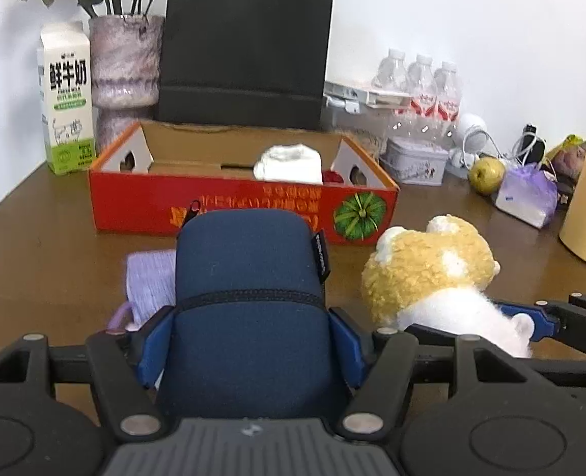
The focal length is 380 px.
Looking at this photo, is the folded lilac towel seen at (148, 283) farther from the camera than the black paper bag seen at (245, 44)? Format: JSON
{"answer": false}
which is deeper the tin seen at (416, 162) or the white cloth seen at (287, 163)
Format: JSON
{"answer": "tin"}
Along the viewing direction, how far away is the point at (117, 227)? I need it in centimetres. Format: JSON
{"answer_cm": 37.4}
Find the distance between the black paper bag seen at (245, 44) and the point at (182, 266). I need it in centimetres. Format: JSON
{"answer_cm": 46.9}
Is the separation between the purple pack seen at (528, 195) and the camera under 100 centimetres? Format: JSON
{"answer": true}
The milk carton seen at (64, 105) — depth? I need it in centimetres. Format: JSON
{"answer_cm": 45.6}
